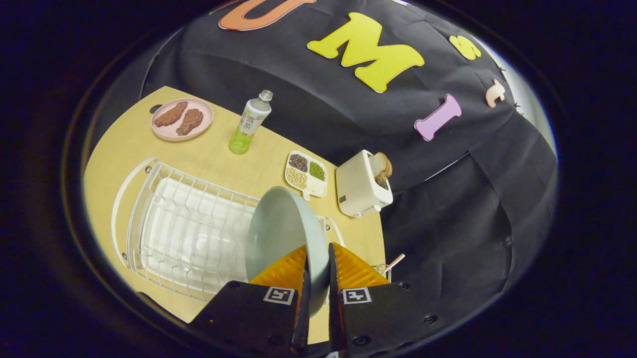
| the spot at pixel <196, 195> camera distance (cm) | 28.6 |
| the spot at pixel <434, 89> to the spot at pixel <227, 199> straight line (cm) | 94.9 |
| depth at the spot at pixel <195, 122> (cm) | 36.5 |
